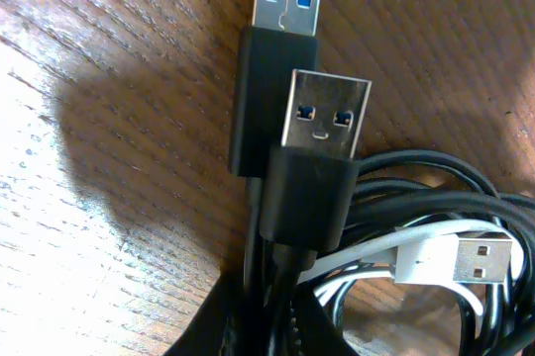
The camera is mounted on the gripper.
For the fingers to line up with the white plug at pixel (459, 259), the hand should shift 41 millimeters to the right.
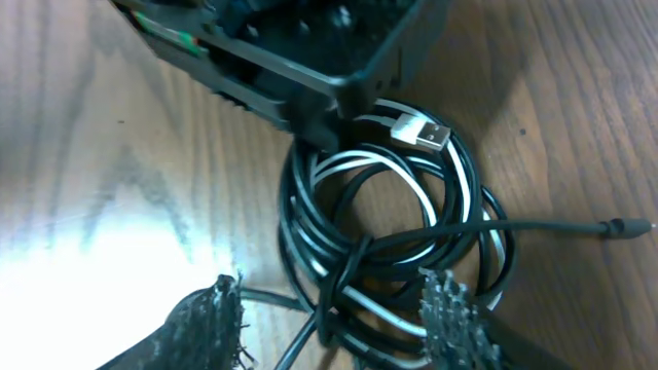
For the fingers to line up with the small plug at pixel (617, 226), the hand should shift 149 millimeters to the right.
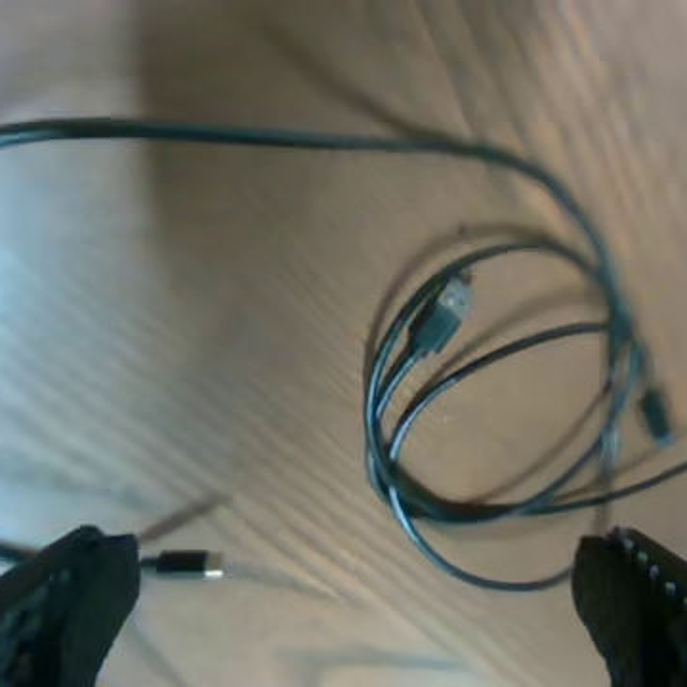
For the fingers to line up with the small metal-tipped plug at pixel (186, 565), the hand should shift 70 millimeters to the left.
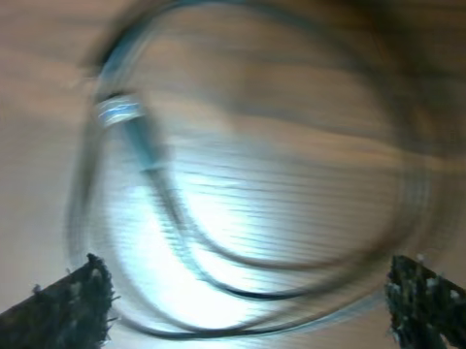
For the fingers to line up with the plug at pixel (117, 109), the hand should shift 64 millimeters to the left.
